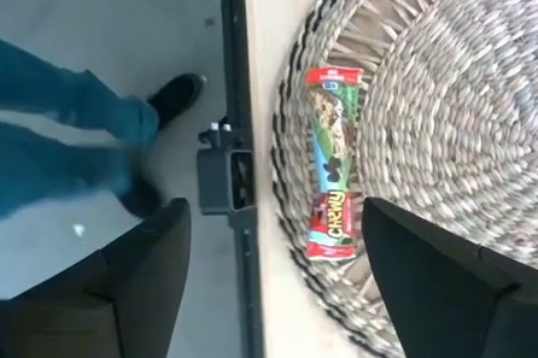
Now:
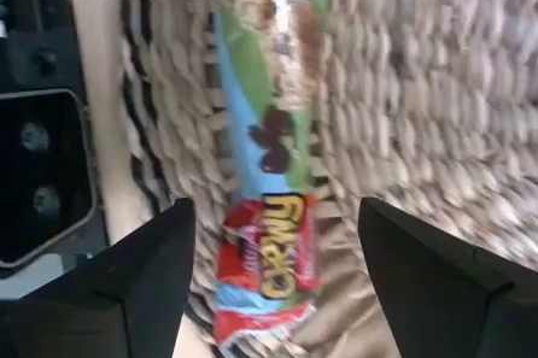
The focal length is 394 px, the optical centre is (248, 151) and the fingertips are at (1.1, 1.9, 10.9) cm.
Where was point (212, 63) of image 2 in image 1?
[310, 141]
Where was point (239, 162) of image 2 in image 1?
[319, 180]
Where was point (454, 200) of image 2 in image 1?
[421, 204]
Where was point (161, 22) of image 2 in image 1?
[289, 125]
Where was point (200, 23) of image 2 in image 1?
[305, 125]
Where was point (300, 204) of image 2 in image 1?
[344, 195]
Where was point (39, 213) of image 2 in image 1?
[244, 194]
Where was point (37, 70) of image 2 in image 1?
[240, 143]
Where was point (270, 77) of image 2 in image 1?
[332, 146]
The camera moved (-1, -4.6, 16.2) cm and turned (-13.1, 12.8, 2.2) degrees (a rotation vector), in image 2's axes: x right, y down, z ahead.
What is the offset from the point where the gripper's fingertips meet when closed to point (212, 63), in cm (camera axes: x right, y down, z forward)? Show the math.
Same point in image 1: (310, 141)
Lens distortion: small, but there's too little parallax to triangulate reliably
Depth ~ 11.6 cm
Right of the camera = (x - centre x) * depth / focal length = (212 - 248) * 11.6 / 394 = -1.1 cm
Down from the camera = (y - centre y) * depth / focal length = (63 - 151) * 11.6 / 394 = -2.6 cm
From the fingertips = (right, down, depth) - fingertips = (-1.1, -2.6, 11.6) - (1.1, 1.9, 10.9) = (-2.2, -4.5, 0.7) cm
Would the fingertips close on that exact spot? no
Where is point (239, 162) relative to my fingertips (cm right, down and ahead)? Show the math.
Same point in image 1: (319, 180)
Lens distortion: small
With the camera's turn undone = (319, 180) rotated by (13.1, -12.8, -2.2) degrees = (229, 88)
Disparity in y = 88 - 162 = -74 px
Pixels from centre = 88 - 151 = -63 px
Depth = (focal length * move down - pixels from centre * move ahead) / disparity = (394 * (-4.6) - (-63) * 16.2) / (-74) = (-1812.4 - (-1020.6)) / (-74) = -791.8 / (-74) = 10.7 cm
Right of the camera = (x - centre x) * depth / focal length = (239 - 248) * 10.7 / 394 = -0.2 cm
Down from the camera = (y - centre y) * depth / focal length = (162 - 151) * 10.7 / 394 = 0.3 cm
From the fingertips = (right, down, depth) - fingertips = (-0.2, 0.3, 10.7) - (1.1, 1.9, 10.9) = (-1.3, -1.6, -0.2) cm
Would the fingertips close on that exact spot? maybe
